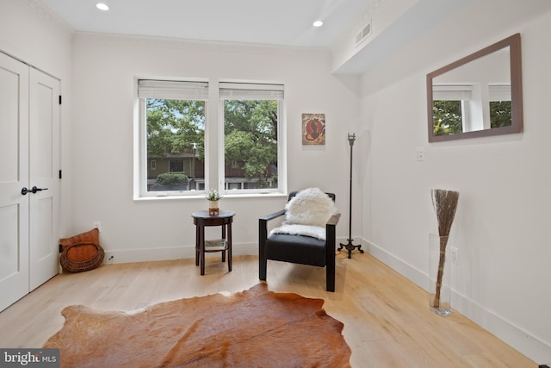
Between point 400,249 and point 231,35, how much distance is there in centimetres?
304

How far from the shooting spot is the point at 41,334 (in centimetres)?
189

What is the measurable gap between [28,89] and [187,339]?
255cm

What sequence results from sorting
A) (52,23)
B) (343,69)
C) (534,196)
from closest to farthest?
(534,196), (52,23), (343,69)

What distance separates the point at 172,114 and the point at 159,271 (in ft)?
6.32

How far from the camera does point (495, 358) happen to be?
166 centimetres

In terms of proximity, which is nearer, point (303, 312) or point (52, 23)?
point (303, 312)

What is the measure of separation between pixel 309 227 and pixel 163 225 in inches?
69.7

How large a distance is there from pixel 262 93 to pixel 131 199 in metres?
2.10

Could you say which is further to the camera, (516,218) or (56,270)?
(56,270)

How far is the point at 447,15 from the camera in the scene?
7.43 feet

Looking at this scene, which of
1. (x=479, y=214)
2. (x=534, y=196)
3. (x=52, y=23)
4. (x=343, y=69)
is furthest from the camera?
(x=343, y=69)

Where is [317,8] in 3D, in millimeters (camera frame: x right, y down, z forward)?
(401, -1688, 2721)

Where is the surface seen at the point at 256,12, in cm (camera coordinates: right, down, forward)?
(-18, -168, 278)

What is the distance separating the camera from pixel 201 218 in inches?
115

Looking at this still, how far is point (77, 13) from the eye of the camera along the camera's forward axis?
2.78 meters

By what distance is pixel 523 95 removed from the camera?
1.71 m

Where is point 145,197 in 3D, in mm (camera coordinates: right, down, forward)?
(-1605, 170, 3482)

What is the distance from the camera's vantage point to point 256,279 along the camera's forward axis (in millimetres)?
2818

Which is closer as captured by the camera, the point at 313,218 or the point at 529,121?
the point at 529,121

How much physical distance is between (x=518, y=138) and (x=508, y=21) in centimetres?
75

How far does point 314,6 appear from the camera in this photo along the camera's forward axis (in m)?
2.69

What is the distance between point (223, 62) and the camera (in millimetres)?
3490
